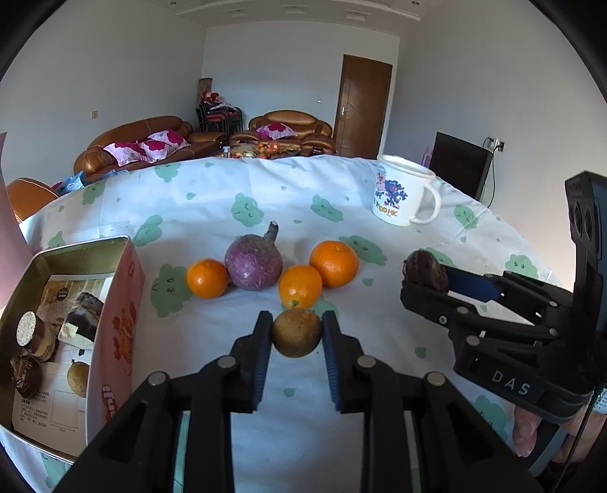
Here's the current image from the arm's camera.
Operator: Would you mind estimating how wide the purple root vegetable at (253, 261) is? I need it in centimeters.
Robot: 4.6 cm
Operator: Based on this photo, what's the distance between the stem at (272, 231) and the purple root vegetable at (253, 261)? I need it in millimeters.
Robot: They're about 30 mm apart.
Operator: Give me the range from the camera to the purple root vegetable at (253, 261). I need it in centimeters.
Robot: It's roughly 18.1 cm from the lens.
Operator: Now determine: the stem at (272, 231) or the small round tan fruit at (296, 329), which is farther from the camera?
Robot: The stem, it's more distant.
